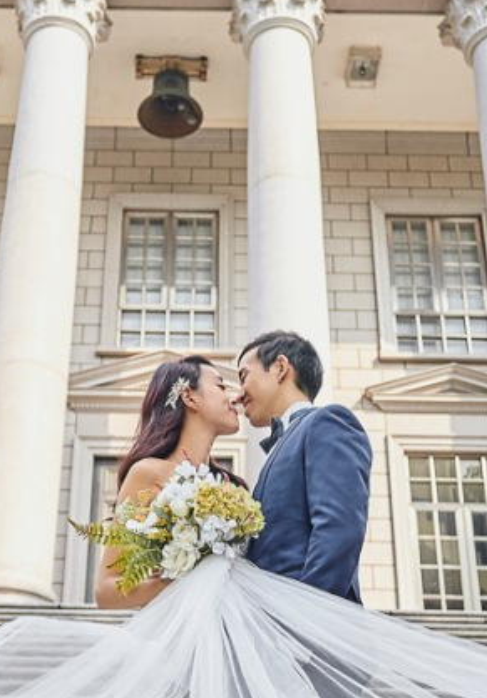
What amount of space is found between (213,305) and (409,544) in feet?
17.8

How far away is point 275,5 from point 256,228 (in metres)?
3.75

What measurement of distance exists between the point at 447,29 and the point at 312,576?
14.4 meters

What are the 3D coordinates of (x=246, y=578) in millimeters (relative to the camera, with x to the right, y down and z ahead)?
(11, 765, 3680)

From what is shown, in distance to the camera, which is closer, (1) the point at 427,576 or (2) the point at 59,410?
(2) the point at 59,410

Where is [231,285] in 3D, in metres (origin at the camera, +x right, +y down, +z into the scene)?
(-0.21, -1.11, 19.63)

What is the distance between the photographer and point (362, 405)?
18.7 m

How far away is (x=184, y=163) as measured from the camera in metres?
20.7

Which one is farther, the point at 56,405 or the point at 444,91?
the point at 444,91

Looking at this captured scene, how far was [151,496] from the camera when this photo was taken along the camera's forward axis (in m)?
3.99

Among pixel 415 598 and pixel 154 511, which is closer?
pixel 154 511

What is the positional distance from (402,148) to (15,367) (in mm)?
10608

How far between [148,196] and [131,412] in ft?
13.8

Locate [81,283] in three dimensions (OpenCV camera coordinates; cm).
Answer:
(-288, -115, 1966)

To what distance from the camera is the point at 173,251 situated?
20.2 meters

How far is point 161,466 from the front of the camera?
4.17 meters

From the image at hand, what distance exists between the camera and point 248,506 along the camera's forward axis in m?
3.73

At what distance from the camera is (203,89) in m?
19.7

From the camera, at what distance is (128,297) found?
65.4ft

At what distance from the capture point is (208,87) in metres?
19.7

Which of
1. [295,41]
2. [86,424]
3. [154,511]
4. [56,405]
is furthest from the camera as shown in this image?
[86,424]

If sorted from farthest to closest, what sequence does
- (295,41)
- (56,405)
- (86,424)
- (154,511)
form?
(86,424) > (295,41) > (56,405) > (154,511)

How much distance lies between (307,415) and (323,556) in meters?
0.55
